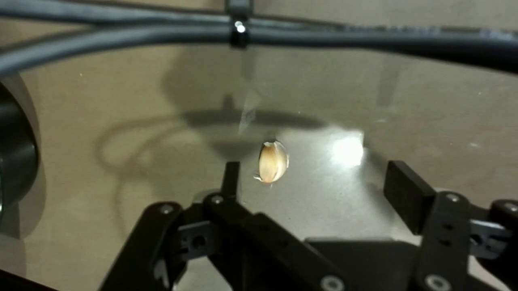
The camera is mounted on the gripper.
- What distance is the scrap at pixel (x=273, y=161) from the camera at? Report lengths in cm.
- about 20.8 centimetres
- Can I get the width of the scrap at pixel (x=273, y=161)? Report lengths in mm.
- about 22 millimetres
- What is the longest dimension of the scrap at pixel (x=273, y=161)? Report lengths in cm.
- about 3.2 centimetres
